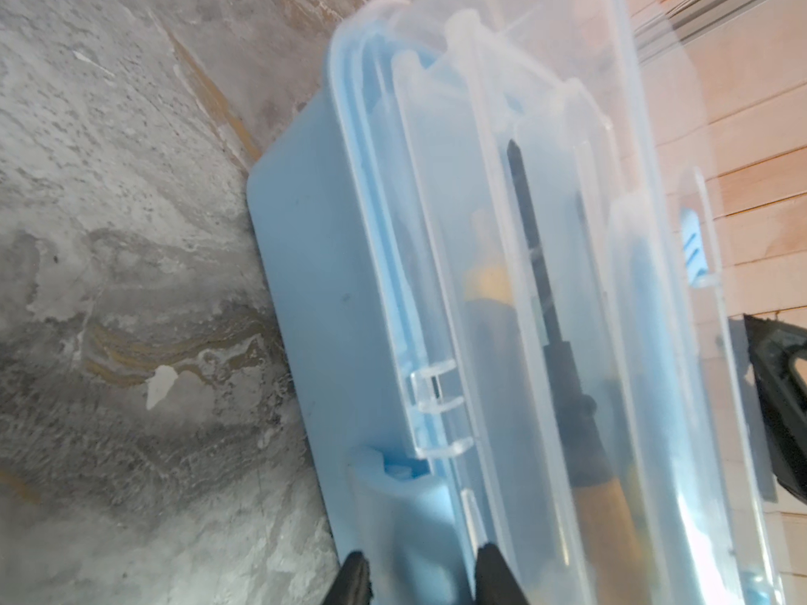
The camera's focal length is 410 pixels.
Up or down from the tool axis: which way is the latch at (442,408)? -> To aim directly at the latch at (442,408), the end effector must shift, in its own frame, up.
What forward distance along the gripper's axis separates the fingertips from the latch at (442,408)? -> The remaining forward travel before the fingers are even with the latch at (442,408) is 0.8 in.
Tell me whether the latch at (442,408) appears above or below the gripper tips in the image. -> In the image, the latch at (442,408) is above the gripper tips.
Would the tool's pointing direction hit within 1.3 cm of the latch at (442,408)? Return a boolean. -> false
